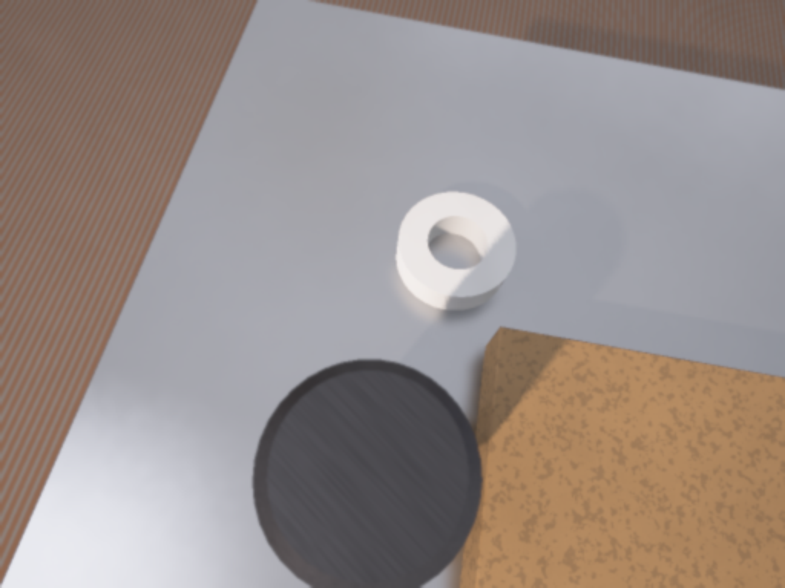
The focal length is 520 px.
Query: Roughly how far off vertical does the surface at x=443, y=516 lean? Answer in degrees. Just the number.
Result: 90
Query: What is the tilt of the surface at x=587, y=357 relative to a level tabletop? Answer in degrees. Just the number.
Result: 0
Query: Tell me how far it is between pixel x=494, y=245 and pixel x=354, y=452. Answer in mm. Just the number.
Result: 177
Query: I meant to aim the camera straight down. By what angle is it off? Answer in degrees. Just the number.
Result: 23
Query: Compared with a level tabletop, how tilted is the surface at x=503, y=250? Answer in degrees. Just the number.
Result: 0
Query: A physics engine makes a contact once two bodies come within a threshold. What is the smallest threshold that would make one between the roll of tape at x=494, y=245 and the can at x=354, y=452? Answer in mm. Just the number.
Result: 71
